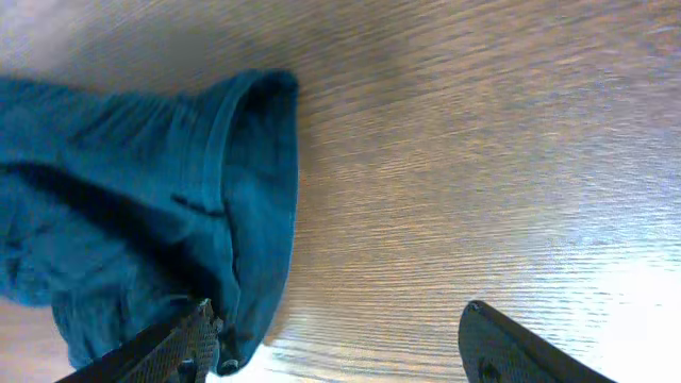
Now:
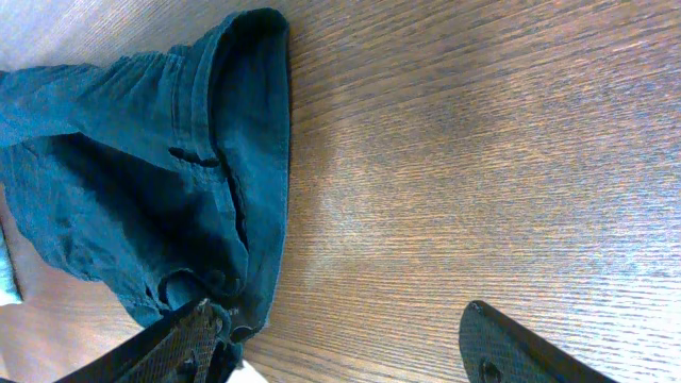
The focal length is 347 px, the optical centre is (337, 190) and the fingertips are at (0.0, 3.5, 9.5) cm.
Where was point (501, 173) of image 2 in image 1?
[473, 166]
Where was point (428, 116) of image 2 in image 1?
[408, 117]
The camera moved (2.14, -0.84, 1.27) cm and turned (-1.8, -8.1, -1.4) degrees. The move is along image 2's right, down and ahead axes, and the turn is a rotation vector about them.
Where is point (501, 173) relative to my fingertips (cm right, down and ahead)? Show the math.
Same point in image 1: (473, 166)
Lens distortion: small
Corrected for the turn = (473, 166) rotated by (1.8, 8.1, 1.4) degrees = (535, 157)
Parallax in x = 535 - 501 = 34 px
Pixels from centre = 535 - 337 = 198 px
Depth = (focal length · move right - pixels from centre · move ahead) / parallax = (347 · 2.14 - 198 · 1.27) / 34 = (742.58 - 251.46) / 34 = 491.12 / 34 = 14.4 cm
Right of the camera = (x - centre x) · depth / focal length = (501 - 337) · 14.4 / 347 = 6.8 cm
Down from the camera = (y - centre y) · depth / focal length = (173 - 190) · 14.4 / 347 = -0.7 cm
Offset = (right, down, depth) - fingertips = (6.8, -0.7, 14.4) - (0.0, 3.5, 9.5) = (6.8, -4.2, 4.9) cm
Between the fingers? no
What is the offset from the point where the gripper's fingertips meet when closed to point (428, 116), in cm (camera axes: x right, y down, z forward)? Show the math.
Same point in image 1: (408, 117)
Lens distortion: small
Corrected for the turn = (408, 117) rotated by (1.8, 8.1, 1.4) degrees = (464, 105)
Parallax in x = 464 - 428 = 36 px
Pixels from centre = 464 - 337 = 127 px
Depth = (focal length · move right - pixels from centre · move ahead) / parallax = (347 · 2.14 - 127 · 1.27) / 36 = (742.58 - 161.29) / 36 = 581.29 / 36 = 16.1 cm
Right of the camera = (x - centre x) · depth / focal length = (428 - 337) · 16.1 / 347 = 4.2 cm
Down from the camera = (y - centre y) · depth / focal length = (116 - 190) · 16.1 / 347 = -3.4 cm
Offset = (right, down, depth) - fingertips = (4.2, -3.4, 16.1) - (0.0, 3.5, 9.5) = (4.2, -6.9, 6.6) cm
Between the fingers? no
